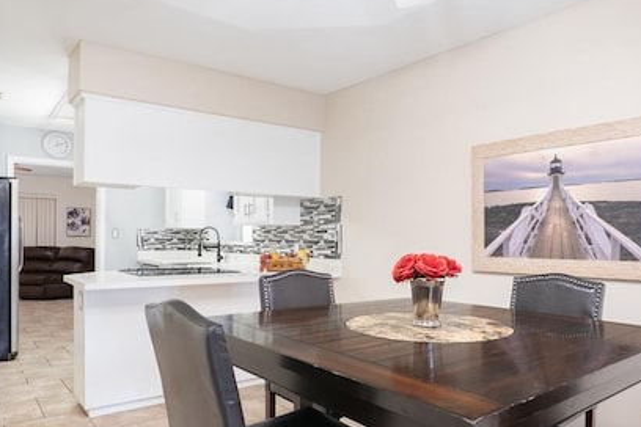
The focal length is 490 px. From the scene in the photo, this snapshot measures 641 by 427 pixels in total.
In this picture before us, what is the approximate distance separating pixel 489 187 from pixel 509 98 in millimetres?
521

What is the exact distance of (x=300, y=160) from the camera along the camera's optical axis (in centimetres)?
420

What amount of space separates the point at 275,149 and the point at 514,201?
2.03 meters

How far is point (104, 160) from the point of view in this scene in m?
3.29

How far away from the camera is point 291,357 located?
135cm

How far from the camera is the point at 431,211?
3.25 m

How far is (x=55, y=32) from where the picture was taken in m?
3.08

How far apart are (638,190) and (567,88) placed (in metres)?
0.66

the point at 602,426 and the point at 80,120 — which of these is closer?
the point at 602,426

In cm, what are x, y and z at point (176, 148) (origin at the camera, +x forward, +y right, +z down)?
(358, -102, -46)

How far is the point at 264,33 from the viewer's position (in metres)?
3.04

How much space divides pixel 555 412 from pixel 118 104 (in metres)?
3.14

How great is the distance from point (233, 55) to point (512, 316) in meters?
2.48

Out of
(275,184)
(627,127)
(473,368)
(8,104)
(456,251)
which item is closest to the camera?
(473,368)

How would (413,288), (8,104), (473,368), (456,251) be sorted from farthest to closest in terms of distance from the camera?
(8,104) > (456,251) > (413,288) > (473,368)

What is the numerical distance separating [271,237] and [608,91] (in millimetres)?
3049

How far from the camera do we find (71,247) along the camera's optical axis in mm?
9099

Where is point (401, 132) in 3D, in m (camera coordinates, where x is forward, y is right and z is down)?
(3.52, 0.59, -0.57)

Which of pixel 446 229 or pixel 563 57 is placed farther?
pixel 446 229

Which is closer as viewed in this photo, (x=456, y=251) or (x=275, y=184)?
(x=456, y=251)

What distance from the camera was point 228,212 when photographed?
4.61 metres

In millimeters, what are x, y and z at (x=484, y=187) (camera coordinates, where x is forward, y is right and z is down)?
(2884, 979, -150)

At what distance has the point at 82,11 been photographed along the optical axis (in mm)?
2785
